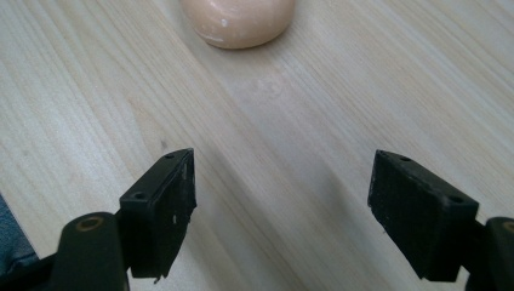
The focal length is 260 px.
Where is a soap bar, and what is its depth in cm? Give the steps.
Pixel: (234, 23)
Opposite edges: (192, 24), (287, 24)
Size in pixels = 287 - 192 = 95 px
True size ≈ 4.5 cm
Depth = focal length * true size / size in pixels = 260 * 4.5 / 95 = 12.3 cm
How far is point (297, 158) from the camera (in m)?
0.123
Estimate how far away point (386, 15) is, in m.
0.140
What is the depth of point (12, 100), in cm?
12.6
